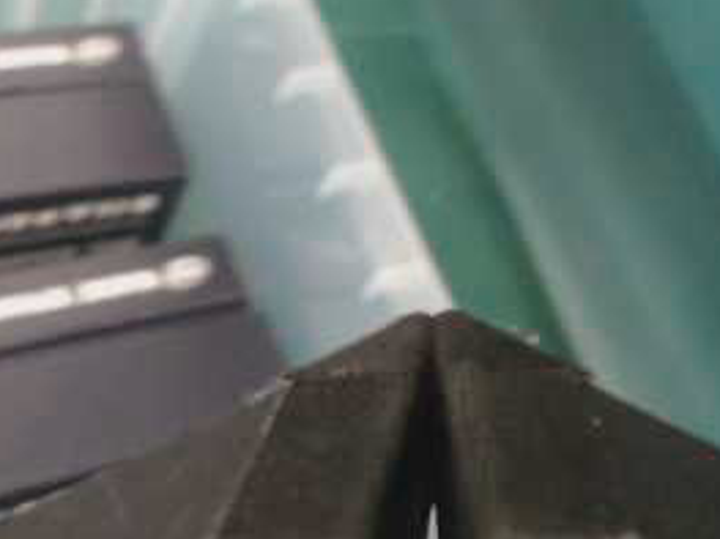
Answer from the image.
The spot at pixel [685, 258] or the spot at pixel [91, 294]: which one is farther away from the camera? The spot at pixel [685, 258] is further away.
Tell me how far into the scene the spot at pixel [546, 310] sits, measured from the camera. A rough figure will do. It's 63 centimetres away.
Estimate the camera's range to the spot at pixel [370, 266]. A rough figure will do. 42 centimetres.
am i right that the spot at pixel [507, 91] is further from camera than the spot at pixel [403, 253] Yes
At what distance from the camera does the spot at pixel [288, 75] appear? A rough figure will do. Around 45 centimetres.
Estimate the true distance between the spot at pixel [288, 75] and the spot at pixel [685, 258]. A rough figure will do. I'd say 21 centimetres.
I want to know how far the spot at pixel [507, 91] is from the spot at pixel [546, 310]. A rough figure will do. Around 9 centimetres, point to point.
